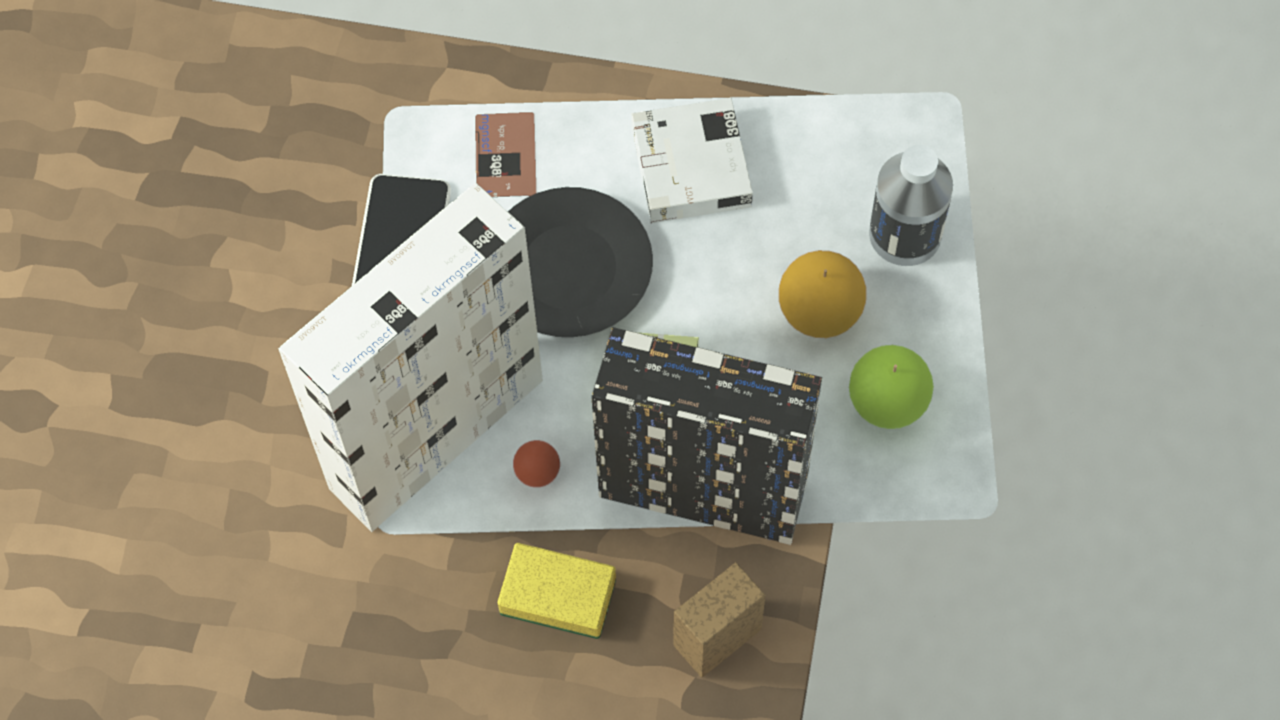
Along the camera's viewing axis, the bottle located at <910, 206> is 1.98m out.
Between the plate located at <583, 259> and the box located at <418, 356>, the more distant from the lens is the plate.
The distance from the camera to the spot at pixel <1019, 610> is 2.92m.
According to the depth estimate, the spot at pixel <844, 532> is 2.96m from the camera.
